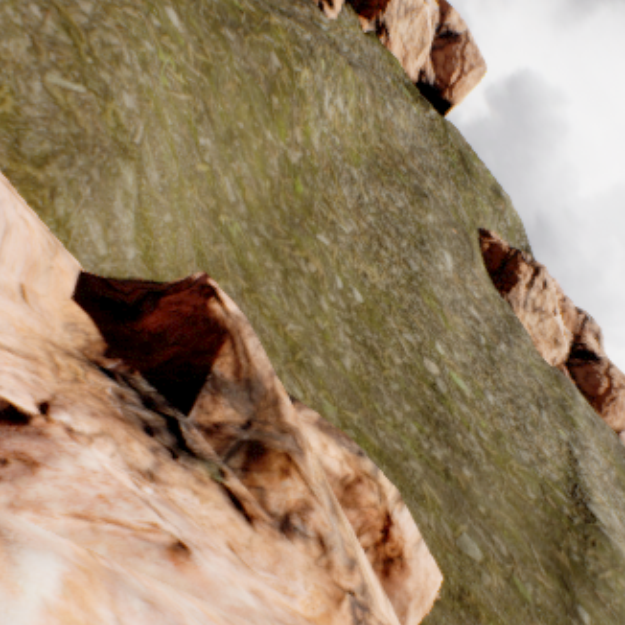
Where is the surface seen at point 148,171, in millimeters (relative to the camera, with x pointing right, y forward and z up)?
(-4642, 19216, 4025)

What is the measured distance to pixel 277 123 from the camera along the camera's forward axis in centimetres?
3371

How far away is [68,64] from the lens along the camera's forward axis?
1809 cm

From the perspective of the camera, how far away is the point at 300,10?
2488 inches

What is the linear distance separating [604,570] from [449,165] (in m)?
53.9

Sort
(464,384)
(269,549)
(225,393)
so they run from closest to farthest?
(269,549)
(225,393)
(464,384)

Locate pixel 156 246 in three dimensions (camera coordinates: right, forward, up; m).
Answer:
(-4.30, 18.41, 1.78)

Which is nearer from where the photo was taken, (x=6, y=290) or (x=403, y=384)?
(x=6, y=290)

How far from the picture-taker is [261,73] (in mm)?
34060

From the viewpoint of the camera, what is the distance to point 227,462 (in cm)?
1123

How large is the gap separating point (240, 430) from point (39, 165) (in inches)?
321

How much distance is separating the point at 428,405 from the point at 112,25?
1970 cm

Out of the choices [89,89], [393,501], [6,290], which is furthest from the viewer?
[89,89]

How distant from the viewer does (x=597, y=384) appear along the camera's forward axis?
2308 inches

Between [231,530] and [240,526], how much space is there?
0.98 feet

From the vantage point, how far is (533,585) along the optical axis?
72.2 ft

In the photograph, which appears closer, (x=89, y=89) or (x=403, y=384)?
(x=89, y=89)

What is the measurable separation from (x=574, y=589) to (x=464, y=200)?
173 ft

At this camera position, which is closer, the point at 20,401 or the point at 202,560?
the point at 202,560

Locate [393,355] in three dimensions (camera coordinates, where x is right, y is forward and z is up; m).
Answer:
(4.25, 30.60, -2.26)

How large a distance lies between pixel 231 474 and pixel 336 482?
4.56 meters

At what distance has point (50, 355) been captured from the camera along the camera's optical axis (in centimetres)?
1087

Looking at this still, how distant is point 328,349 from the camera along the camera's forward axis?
25624 millimetres
